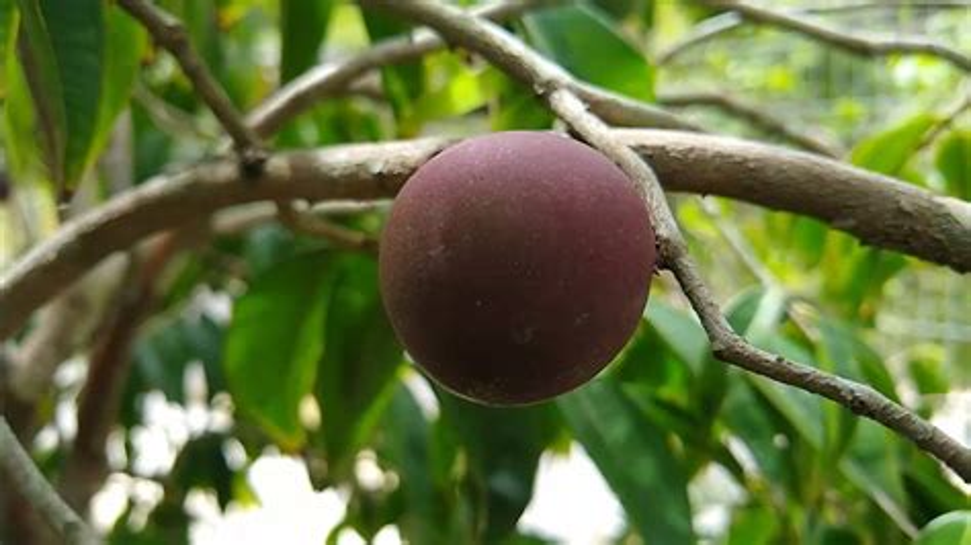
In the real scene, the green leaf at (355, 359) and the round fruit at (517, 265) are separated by five inches, point to point.
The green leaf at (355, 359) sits fifteen inches from the camera.
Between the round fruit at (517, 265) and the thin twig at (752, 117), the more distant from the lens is the thin twig.
